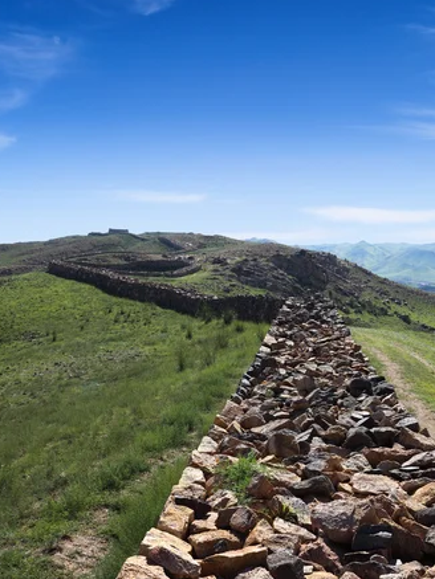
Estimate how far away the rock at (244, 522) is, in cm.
519.1
